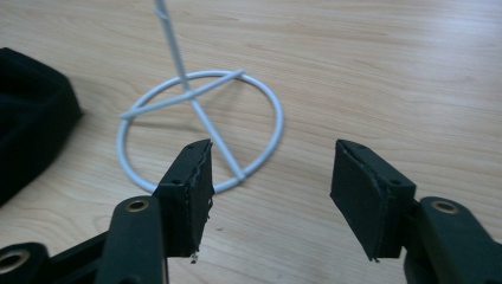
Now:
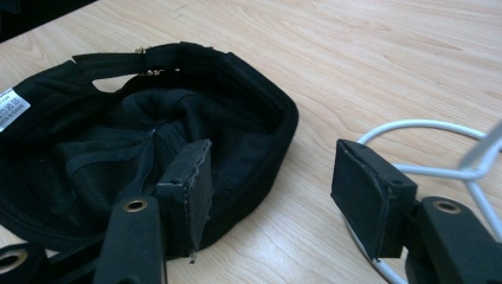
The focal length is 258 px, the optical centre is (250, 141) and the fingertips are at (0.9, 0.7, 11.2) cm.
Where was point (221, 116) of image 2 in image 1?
[11, 104]
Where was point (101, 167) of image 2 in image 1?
out of view
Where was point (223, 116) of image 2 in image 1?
[13, 104]
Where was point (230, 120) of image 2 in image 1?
[22, 106]
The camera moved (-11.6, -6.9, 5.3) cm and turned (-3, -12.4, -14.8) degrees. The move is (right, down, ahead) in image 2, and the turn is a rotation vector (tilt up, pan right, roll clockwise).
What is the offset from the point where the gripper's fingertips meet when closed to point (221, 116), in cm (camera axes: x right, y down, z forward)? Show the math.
Match in image 1: (11, 104)
Lens distortion: small
With the camera's turn undone = (11, 104) rotated by (3, 12.4, 14.8) degrees = (111, 51)
Parallax in x = 111 − 221 = -110 px
Pixels from centre = 111 − 250 = -139 px
Depth = (focal length × move right − pixels from centre × move ahead) ÷ parallax = (258 × (-11.6) − (-139) × 5.3) ÷ (-110) = (-2992.8 − (-736.7)) ÷ (-110) = -2256.1 ÷ (-110) = 20.5 cm
Right of the camera = (x − centre x) × depth ÷ focal length = (221 − 250) × 20.5 ÷ 258 = -2.3 cm
Down from the camera = (y − centre y) × depth ÷ focal length = (116 − 141) × 20.5 ÷ 258 = -2.0 cm
From the fingertips = (right, down, depth) − fingertips = (-2.3, -2.0, 20.5) − (0.9, 0.7, 11.2) = (-3.2, -2.7, 9.3) cm
Would the fingertips close on that exact spot? no
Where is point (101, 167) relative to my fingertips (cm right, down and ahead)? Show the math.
Match in image 1: out of view, so can't triangulate
Estimated depth ≈ 18.7 cm
Right of the camera = (x − centre x) × depth ÷ focal length = (101 − 250) × 18.7 ÷ 258 = -10.8 cm
Down from the camera = (y − centre y) × depth ÷ focal length = (167 − 141) × 18.7 ÷ 258 = 1.9 cm
From the fingertips = (right, down, depth) − fingertips = (-10.8, 1.9, 18.7) − (0.9, 0.7, 11.2) = (-11.7, 1.2, 7.5) cm
Would the fingertips close on that exact spot? no
